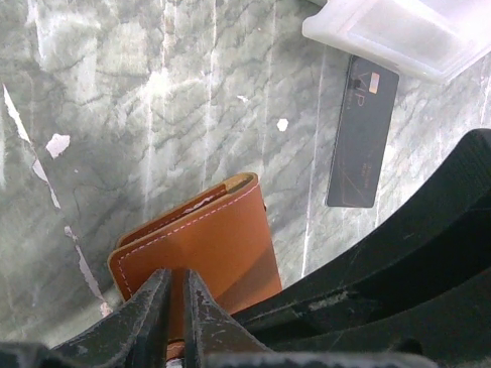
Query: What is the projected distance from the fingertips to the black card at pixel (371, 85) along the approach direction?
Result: 13.6 centimeters
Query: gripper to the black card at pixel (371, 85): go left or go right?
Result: Right
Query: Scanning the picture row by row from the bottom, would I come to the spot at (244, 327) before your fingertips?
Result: Yes
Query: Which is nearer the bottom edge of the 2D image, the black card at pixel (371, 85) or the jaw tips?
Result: The jaw tips
